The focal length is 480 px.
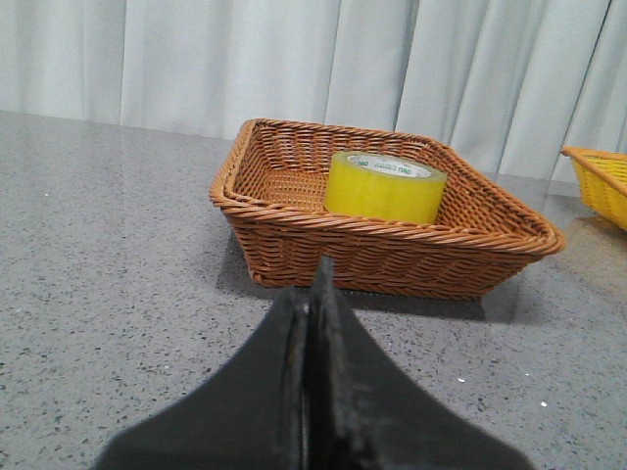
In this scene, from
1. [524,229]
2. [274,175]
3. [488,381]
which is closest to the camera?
[488,381]

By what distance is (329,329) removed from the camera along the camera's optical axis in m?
0.094

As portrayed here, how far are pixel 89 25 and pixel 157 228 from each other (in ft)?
1.477

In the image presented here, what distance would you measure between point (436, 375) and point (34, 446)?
19.6 cm

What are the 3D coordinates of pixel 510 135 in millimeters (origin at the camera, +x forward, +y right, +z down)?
(799, 325, -128)

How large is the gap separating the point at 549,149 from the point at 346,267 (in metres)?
0.621

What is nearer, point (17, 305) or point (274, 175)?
point (17, 305)

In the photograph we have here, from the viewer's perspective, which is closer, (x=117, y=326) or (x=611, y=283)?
(x=117, y=326)

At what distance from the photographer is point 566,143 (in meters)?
0.804

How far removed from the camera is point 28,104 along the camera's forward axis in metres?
0.745

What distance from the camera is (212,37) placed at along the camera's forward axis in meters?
0.723

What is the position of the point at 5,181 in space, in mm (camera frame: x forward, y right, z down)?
(466, -297, -30)

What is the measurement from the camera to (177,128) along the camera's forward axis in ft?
2.526

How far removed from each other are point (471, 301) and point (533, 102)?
534mm

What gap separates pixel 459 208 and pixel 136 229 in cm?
29.0

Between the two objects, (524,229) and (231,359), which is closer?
(231,359)

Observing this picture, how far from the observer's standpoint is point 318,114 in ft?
2.504

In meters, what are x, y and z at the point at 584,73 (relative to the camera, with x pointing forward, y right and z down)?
(0.764, 0.426, -0.220)

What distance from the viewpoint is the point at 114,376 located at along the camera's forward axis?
0.236 metres

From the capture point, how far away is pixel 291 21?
2.345 ft

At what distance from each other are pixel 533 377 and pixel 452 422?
0.823 ft

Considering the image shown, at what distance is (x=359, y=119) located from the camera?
0.770 m

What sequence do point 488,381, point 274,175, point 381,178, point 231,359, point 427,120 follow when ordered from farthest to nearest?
point 427,120 → point 274,175 → point 381,178 → point 488,381 → point 231,359
